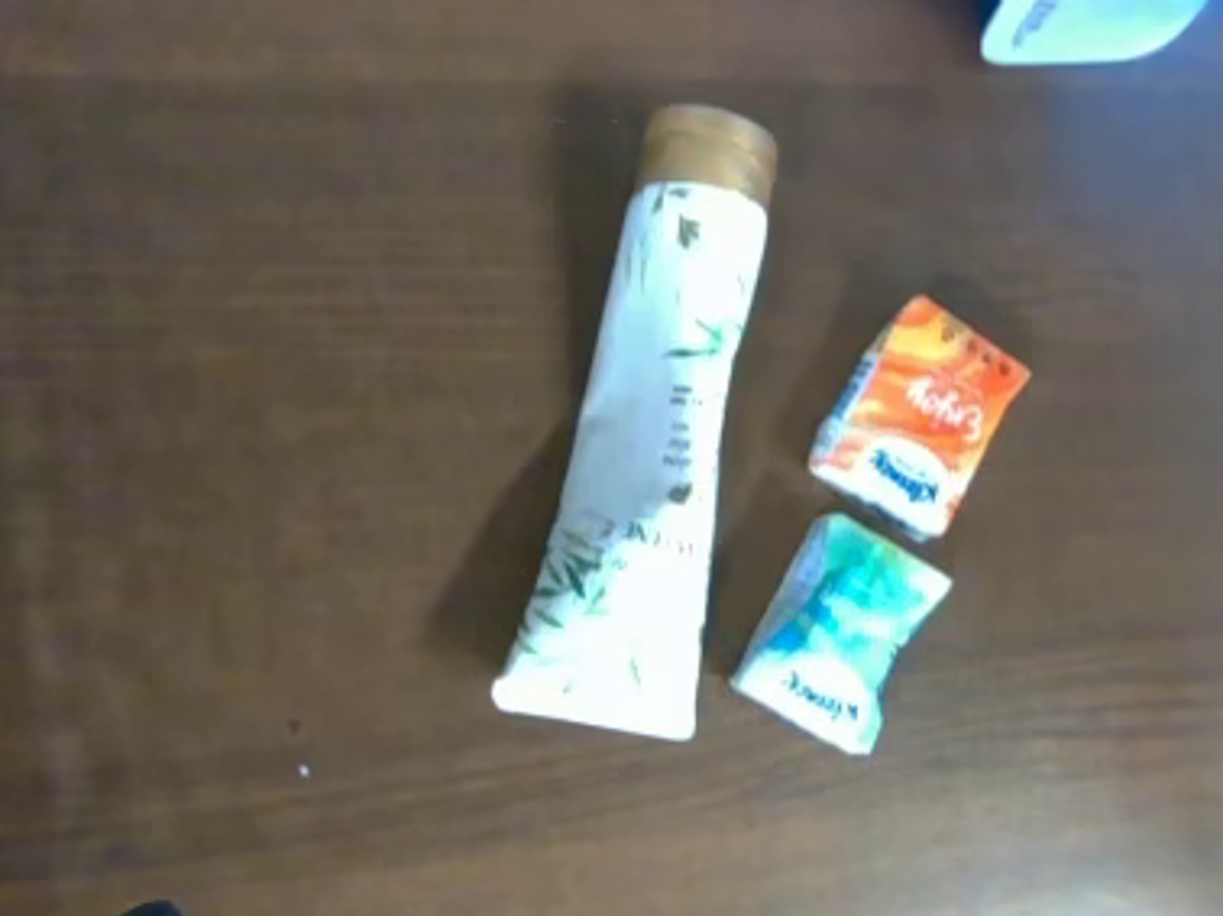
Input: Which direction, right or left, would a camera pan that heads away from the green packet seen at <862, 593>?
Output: left
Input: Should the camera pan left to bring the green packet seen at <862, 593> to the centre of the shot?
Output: no
